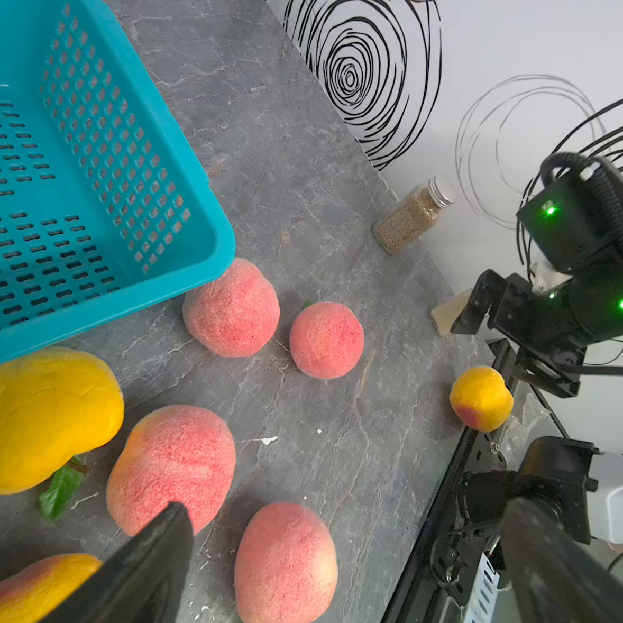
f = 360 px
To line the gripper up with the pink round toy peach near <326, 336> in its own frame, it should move 0.7 in to the left and 2.9 in down.
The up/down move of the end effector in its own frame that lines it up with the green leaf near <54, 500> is 4.0 in down.
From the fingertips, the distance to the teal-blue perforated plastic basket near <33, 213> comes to 12.5 in.
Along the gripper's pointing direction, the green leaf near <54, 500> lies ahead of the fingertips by 3.2 in.
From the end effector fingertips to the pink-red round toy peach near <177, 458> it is 6.1 in.
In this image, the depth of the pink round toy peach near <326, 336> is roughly 12.7 in.
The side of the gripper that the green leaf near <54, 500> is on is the left.
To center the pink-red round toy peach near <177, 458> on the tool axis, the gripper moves 3.9 in to the left and 3.1 in down.
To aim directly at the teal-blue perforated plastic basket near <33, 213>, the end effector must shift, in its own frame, up.
